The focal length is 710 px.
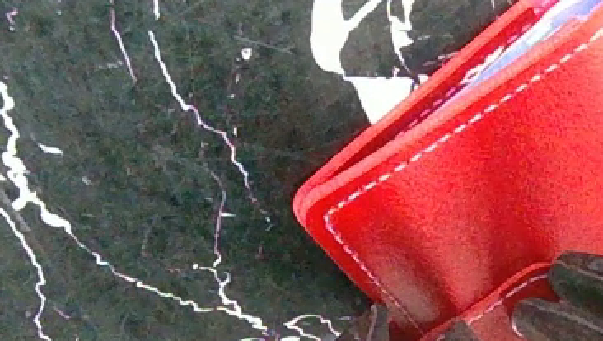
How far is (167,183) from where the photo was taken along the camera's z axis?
0.12 metres

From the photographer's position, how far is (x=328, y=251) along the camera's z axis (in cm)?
13.1

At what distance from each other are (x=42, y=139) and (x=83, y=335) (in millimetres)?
39

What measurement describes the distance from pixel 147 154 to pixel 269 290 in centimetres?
3.8

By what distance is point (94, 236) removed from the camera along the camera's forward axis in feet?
0.41

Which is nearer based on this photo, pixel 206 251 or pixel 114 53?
pixel 114 53

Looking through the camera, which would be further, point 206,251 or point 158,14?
point 206,251

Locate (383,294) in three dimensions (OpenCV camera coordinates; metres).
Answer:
(0.016, 0.024, 0.138)

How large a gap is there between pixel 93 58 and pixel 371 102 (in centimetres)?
4.7

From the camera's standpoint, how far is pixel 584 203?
0.434 feet

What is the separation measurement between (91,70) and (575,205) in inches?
3.47

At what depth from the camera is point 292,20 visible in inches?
4.69

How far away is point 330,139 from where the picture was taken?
0.13 metres

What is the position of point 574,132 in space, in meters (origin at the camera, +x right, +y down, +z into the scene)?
(0.049, -0.007, 0.124)

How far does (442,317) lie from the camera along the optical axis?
0.14 metres

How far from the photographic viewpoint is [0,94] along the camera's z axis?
11.1cm

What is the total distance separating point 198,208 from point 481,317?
6.0cm

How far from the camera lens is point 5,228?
0.12m

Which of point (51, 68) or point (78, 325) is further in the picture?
point (78, 325)

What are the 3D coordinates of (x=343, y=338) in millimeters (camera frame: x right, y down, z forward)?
(8, 30, 125)
